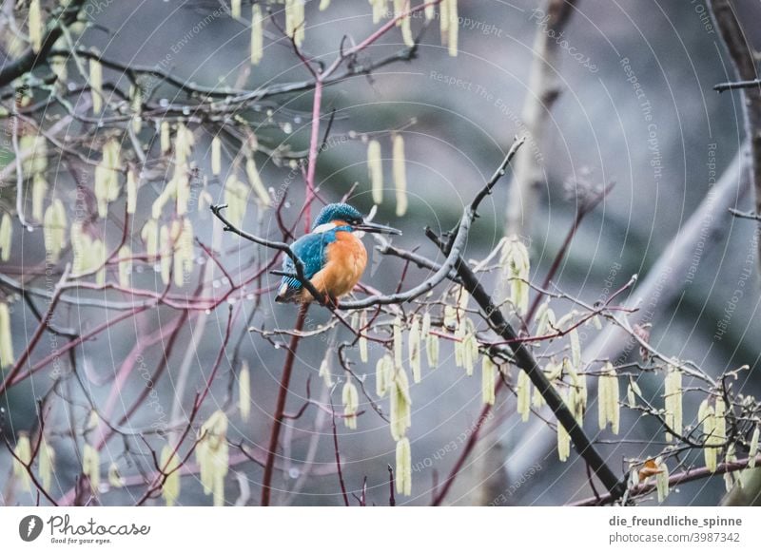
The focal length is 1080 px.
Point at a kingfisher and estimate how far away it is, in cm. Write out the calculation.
Position in the image: (329, 255)
Edges: (285, 302), (363, 217)
Size in pixels = √((363 − 285)² + (302 − 217)²) = 115 px
Physical size ≈ 9.3 cm
Distance from the camera = focal length × physical size / size in pixels = 1080 × 9.3 / 115 = 87.3 cm
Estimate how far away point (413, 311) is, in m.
0.874
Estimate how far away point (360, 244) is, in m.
0.871
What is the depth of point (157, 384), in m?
0.905
